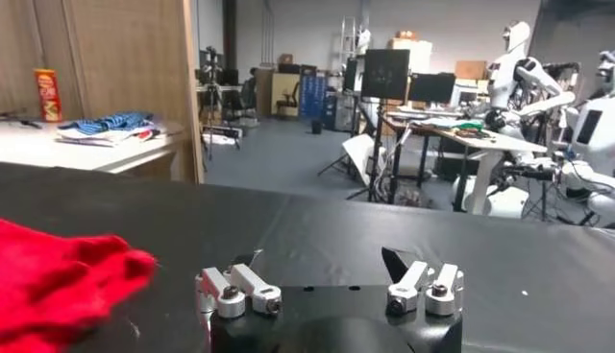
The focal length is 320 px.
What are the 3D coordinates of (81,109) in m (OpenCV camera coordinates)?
(-1.056, -0.331, 1.446)

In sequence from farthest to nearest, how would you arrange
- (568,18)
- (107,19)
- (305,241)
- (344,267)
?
1. (568,18)
2. (107,19)
3. (305,241)
4. (344,267)

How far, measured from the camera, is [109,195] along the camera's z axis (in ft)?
1.982

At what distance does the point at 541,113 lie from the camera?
2318mm

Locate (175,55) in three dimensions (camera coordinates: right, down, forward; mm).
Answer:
(-611, -574, 1427)

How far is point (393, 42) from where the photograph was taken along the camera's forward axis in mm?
6194

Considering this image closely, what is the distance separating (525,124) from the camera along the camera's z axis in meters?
2.405

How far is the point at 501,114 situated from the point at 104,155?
2.444 metres

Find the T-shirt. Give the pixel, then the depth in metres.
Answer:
[53, 278], 0.304 metres

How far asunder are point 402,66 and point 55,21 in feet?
5.932

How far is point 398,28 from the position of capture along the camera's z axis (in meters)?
6.312

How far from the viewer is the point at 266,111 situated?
23.453 feet

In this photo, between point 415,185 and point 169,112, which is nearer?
point 169,112

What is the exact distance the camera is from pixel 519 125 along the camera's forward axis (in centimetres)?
227.4

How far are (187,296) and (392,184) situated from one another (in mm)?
2033

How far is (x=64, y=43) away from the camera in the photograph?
1.358 meters

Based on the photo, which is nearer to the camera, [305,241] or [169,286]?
[169,286]

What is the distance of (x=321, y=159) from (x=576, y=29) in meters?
6.066
